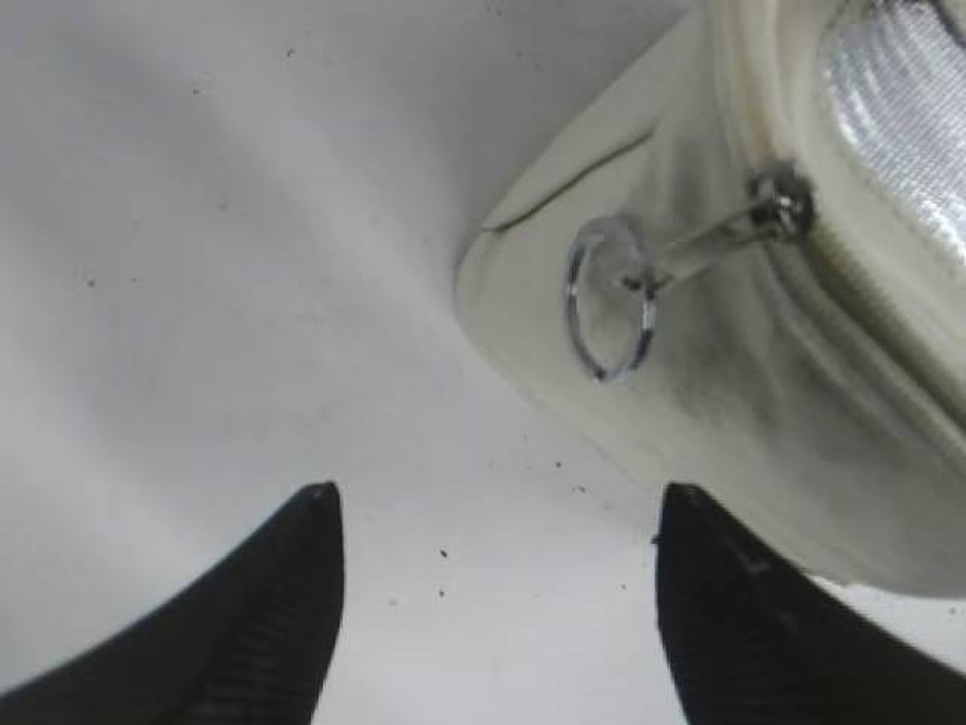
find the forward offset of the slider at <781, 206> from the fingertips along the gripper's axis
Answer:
In the gripper's forward direction, the gap from the tips to the slider at <781, 206> measures 0.6cm.
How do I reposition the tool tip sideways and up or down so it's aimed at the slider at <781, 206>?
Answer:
Lining the jaws up with the slider at <781, 206> requires a translation of 3.9cm right and 5.6cm up.
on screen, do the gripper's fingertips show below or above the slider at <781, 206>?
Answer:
In the picture, the gripper's fingertips are below the slider at <781, 206>.
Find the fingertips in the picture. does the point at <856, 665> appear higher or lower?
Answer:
In the picture, the point at <856, 665> appears lower than the fingertips.
